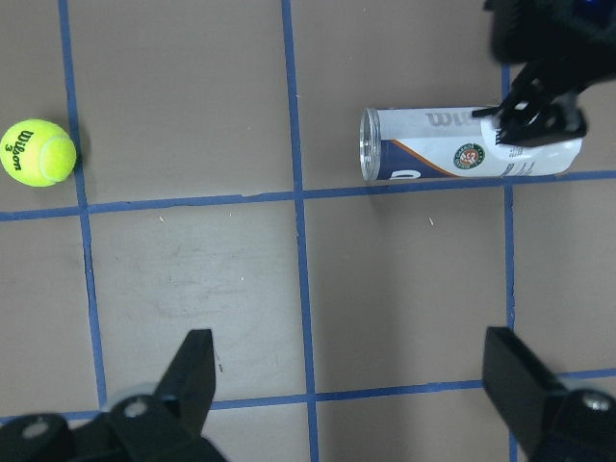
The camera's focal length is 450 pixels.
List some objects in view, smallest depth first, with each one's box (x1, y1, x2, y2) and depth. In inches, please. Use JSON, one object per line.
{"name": "yellow tennis ball", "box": [0, 119, 76, 187], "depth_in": 16.9}
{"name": "white tennis ball can", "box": [359, 107, 581, 182], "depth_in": 17.0}

